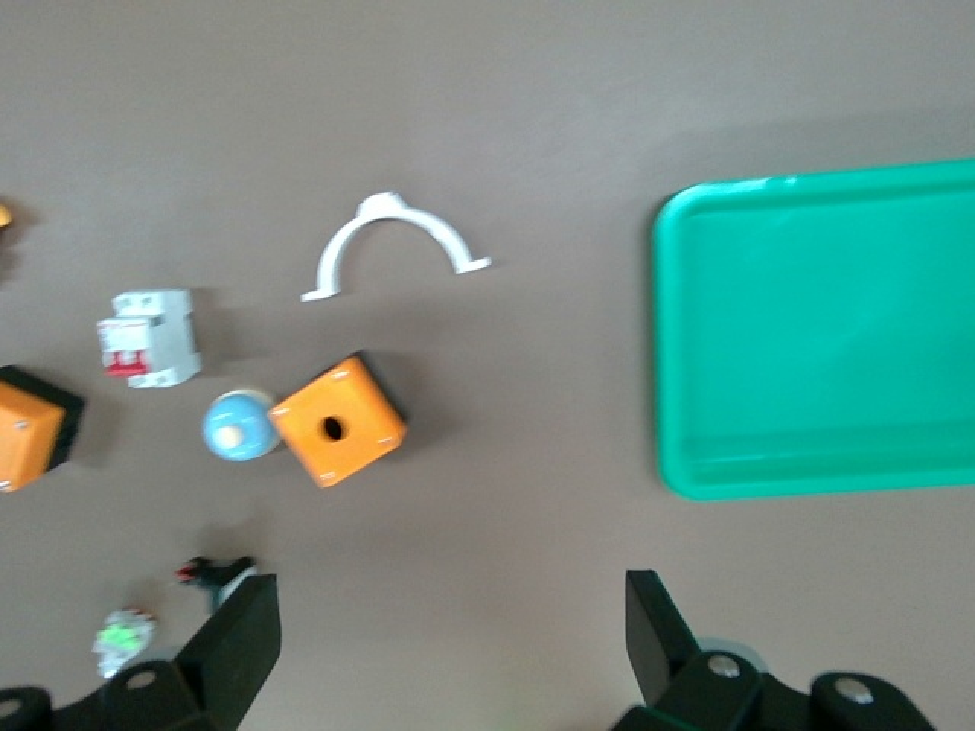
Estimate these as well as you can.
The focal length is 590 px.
Input: Tell me the horizontal and vertical moves to align the end effector with the green tray at column 814, row 305.
Output: right: 11.1 inches, up: 2.9 inches
Input: Robot self-check: advance 20 inches in gripper direction; still short of the green tray at column 814, row 305?
Output: no
